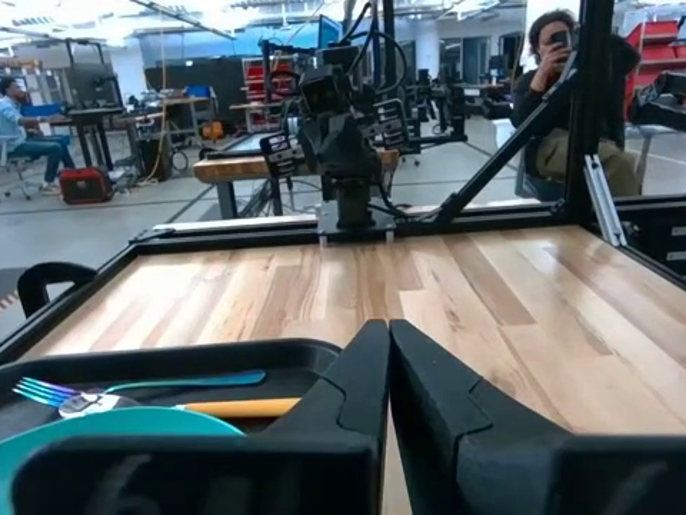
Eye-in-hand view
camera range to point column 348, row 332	0.489 meters.
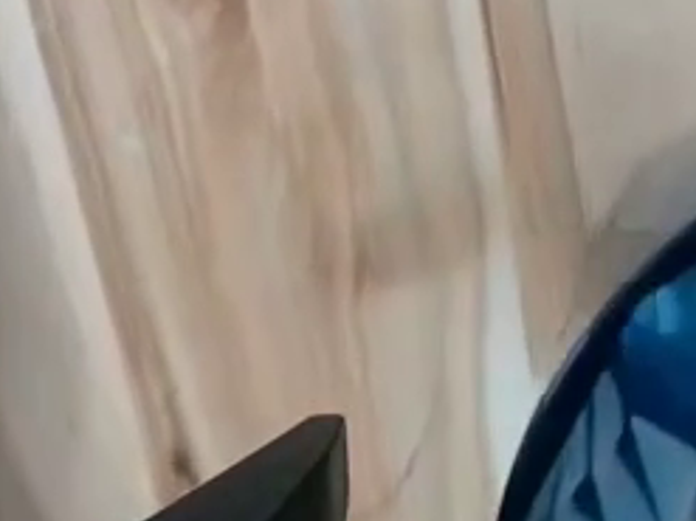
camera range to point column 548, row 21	0.174 meters.
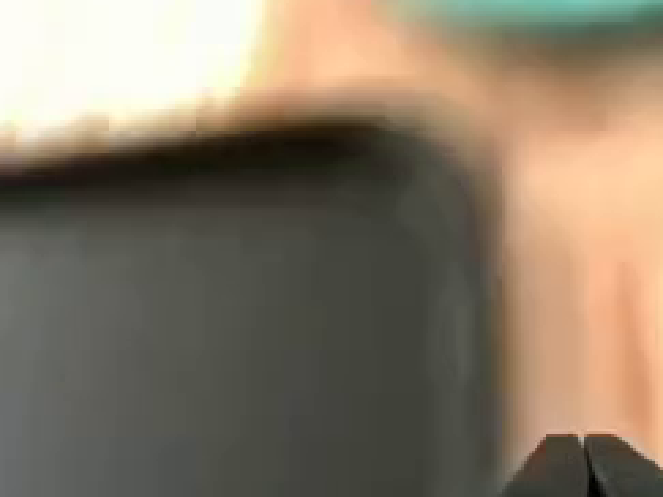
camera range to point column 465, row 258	0.316 meters.
